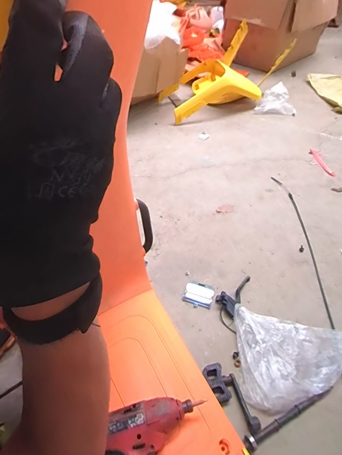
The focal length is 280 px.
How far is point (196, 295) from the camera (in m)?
0.859
